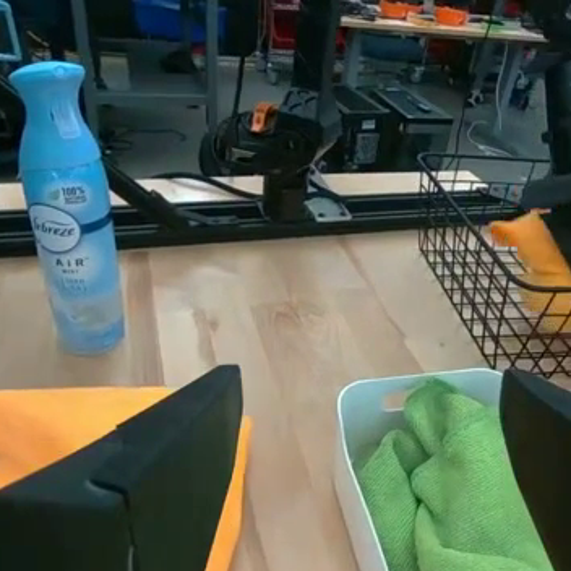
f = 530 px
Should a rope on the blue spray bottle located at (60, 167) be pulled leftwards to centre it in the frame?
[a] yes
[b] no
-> [b] no
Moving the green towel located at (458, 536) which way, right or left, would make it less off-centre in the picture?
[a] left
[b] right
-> [a] left
